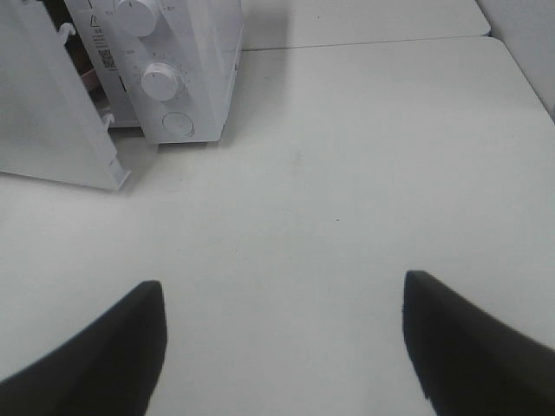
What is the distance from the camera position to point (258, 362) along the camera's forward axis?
0.351 metres

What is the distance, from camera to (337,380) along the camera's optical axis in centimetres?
33.7

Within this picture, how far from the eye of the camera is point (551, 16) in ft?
1.711

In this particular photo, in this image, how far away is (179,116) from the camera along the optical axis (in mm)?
498

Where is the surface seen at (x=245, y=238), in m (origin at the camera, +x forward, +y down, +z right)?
(0.437, 0.047, -0.032)

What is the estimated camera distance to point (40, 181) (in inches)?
20.37

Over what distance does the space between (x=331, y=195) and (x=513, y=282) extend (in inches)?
7.31

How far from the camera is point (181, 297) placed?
39.9 cm

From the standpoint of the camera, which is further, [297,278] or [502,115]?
[502,115]

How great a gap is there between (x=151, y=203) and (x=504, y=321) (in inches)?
14.20

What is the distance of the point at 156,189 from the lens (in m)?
0.496

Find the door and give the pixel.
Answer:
[52, 113]

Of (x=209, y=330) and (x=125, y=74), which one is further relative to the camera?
(x=125, y=74)

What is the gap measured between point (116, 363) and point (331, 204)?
382 millimetres

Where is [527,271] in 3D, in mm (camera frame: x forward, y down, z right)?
(387, 70, 221)

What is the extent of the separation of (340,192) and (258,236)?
0.102 metres

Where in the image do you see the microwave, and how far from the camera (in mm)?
(195, 52), 437 mm

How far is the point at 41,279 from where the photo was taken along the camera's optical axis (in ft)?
1.410

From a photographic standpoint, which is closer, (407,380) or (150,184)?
(407,380)
